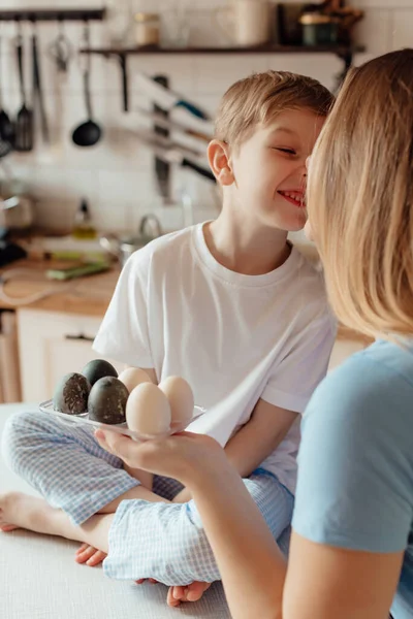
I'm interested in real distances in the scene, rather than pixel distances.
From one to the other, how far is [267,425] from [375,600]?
717mm

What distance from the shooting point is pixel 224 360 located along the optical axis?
152cm

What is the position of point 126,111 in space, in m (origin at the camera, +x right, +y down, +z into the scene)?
(-0.27, -0.67, 2.75)

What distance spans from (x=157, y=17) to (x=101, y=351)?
1439mm

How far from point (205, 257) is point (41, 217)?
5.27 ft

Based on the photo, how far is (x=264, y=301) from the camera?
1.51m

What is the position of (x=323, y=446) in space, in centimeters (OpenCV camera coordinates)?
(11, 13, 78)

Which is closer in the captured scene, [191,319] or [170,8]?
[191,319]

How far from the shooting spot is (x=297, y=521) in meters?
0.81

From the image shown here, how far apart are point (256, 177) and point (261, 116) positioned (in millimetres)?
106

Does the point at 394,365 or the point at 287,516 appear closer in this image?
the point at 394,365

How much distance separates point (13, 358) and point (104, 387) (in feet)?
4.60

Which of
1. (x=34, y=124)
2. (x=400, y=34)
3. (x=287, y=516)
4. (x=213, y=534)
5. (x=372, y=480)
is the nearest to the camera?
(x=372, y=480)

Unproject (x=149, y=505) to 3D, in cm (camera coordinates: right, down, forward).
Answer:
(-10, 33, 135)

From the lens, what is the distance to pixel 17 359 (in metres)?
2.48

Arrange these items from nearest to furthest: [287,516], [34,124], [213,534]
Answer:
[213,534] < [287,516] < [34,124]

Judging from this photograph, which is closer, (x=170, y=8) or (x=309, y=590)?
(x=309, y=590)

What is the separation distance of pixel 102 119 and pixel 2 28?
0.48m

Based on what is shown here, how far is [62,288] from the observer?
2.38 m

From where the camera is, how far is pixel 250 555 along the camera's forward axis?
0.94 m

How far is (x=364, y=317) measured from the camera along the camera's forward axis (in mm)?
854

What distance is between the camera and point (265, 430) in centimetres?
150

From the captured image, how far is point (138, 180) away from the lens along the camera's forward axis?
2824mm
